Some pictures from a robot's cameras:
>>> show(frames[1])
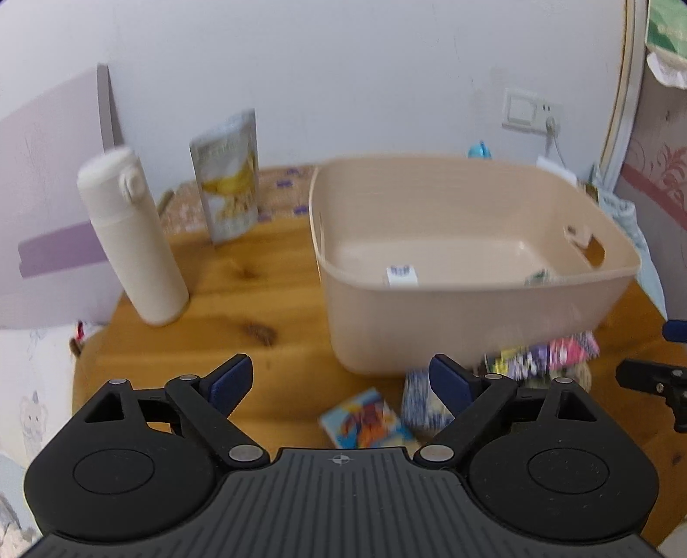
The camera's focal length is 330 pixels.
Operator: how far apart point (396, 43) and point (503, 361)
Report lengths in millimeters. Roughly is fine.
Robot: 546mm or so.
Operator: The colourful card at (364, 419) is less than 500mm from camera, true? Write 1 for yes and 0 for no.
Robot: 1
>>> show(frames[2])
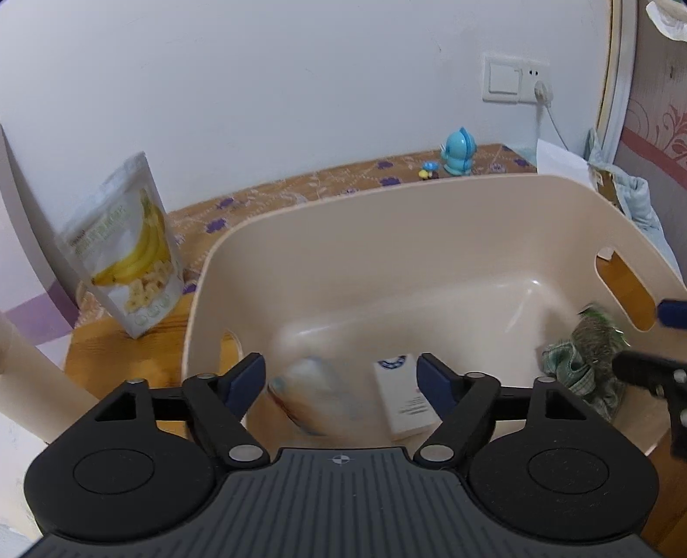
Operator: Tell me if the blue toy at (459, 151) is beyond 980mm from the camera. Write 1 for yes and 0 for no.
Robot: 0
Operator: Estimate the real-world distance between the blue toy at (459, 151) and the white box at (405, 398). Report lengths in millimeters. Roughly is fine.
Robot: Roughly 358mm in a straight line.
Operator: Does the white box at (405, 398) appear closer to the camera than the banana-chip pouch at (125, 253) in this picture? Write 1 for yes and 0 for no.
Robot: 1
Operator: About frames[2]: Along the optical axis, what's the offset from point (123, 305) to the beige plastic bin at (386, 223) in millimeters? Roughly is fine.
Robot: About -38mm.
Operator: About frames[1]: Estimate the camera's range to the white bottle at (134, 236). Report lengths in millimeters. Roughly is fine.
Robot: Approximately 240mm.
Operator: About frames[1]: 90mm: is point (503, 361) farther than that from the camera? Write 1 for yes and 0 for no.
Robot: 1
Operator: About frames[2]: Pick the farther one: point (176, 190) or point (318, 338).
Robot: Point (176, 190) is more distant.
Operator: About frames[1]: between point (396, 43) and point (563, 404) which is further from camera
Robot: That's point (396, 43).
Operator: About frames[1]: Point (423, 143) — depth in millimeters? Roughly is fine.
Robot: 611mm.
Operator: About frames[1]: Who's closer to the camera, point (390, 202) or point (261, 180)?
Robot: It looks like point (390, 202) is nearer.
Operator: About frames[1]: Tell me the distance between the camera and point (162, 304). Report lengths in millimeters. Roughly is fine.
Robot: Looks like 297mm.
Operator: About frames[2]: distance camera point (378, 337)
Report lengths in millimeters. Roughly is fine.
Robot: Roughly 265mm from the viewpoint.
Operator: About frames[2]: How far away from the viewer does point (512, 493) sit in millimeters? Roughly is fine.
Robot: I'd estimate 44mm.
